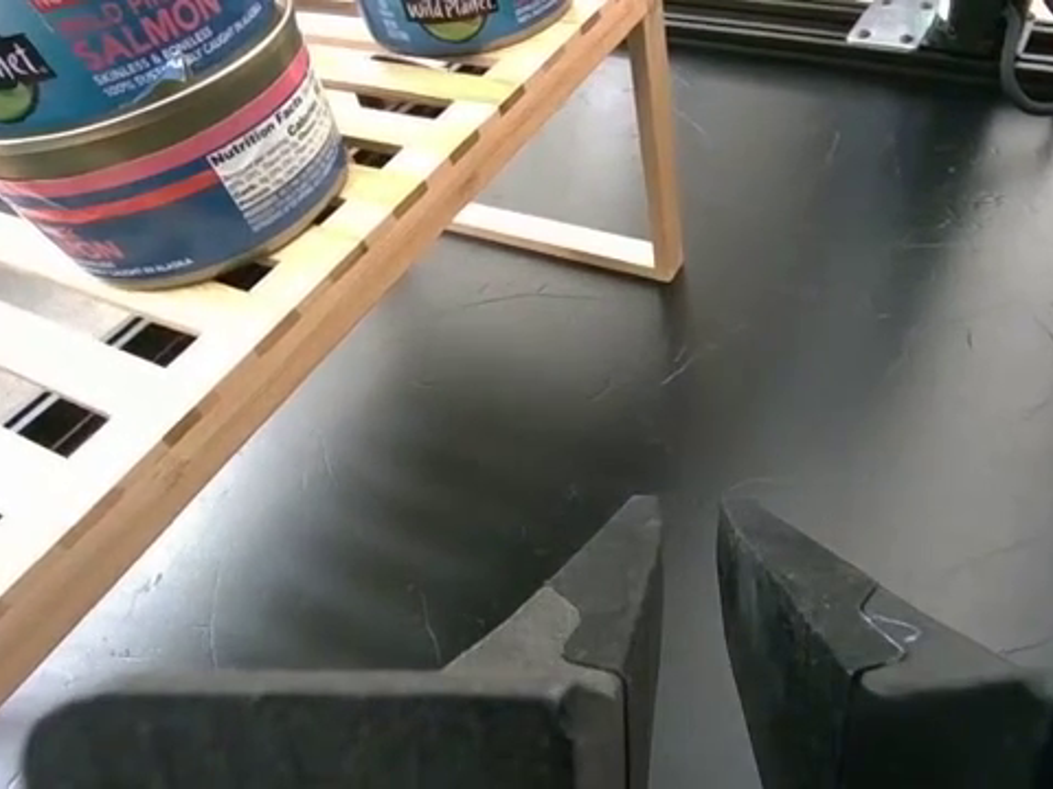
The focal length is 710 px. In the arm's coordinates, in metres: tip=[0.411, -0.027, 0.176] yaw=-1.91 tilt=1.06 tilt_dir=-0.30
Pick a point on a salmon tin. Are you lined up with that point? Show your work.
Salmon tin: at (139, 132)
Spot straight below the gripper: below the picture
Offset right in the picture ~ -0.112 m
Offset up in the picture ~ 0.086 m
Picture right, in the arm's axes = (cos(yaw), sin(yaw)) = (cos(-1.91), sin(-1.91)) = (-0.333, -0.943)
Picture up, in the arm's axes = (-sin(yaw), cos(yaw)) = (0.943, -0.333)
Move = offset right * picture right + offset up * picture up = -0.112 * (-0.333, -0.943) + 0.086 * (0.943, -0.333) = (0.118, 0.077) m
Target = tip + move = (0.411, -0.027) + (0.118, 0.077) = (0.529, 0.050) m
Distance to move = sqrt(0.118**2 + 0.077**2) = 0.141 m
Lined up (within 0.02 m)? 0.141 >= 0.02, so no
